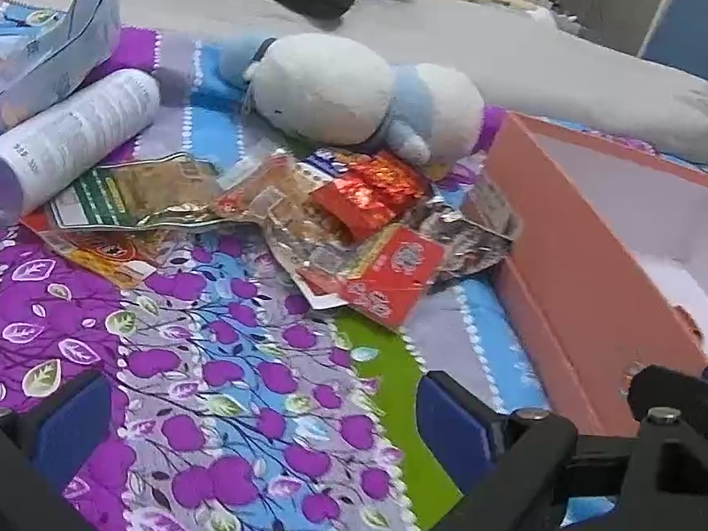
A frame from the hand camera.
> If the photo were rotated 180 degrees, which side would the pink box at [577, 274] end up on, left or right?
Left.
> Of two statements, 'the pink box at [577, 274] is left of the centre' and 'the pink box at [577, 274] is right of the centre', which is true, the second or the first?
The second.
